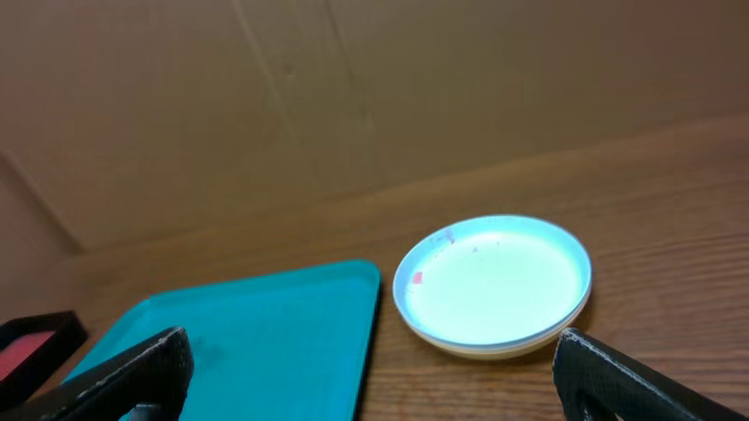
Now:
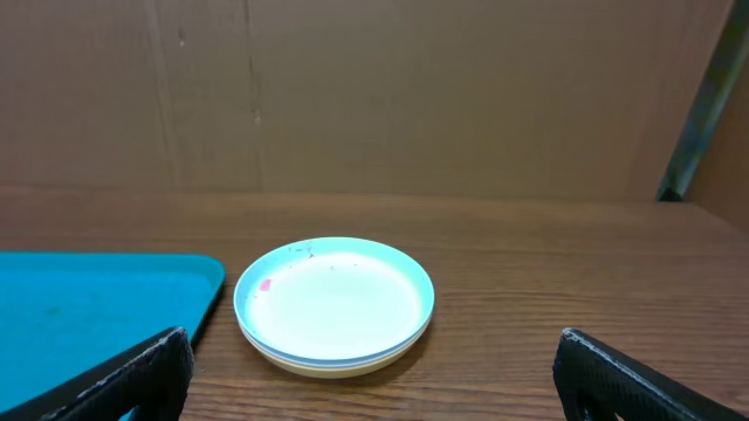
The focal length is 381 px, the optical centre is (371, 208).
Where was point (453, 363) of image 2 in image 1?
[627, 330]
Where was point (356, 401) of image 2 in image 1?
[530, 379]
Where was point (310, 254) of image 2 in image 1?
[451, 240]
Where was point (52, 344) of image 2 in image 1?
[269, 352]
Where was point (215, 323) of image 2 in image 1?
[384, 320]
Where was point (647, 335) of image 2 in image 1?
out of view
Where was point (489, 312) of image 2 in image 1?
[661, 269]
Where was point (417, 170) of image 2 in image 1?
[539, 126]
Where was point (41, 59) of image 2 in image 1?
[197, 126]
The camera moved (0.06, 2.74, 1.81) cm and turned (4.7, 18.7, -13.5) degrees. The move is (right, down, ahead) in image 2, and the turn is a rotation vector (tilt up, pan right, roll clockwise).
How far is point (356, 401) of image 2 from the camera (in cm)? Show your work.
In image 1: (530, 379)
Lens distortion: small
Corrected for the turn = (530, 379) rotated by (-4.7, -18.7, 13.5) degrees = (356, 424)
Disparity in y = 424 − 401 = 23 px
Pixels from centre = 424 − 208 = 216 px
Depth = (focal length × move down − pixels from centre × move ahead) ÷ disparity = (381 × 2.74 − 216 × 1.81) ÷ 23 = (1043.94 − 390.96) ÷ 23 = 652.98 ÷ 23 = 28.4 cm
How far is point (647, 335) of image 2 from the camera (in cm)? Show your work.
In image 1: out of view, so can't triangulate
Depth by eye ≈ 35.7 cm
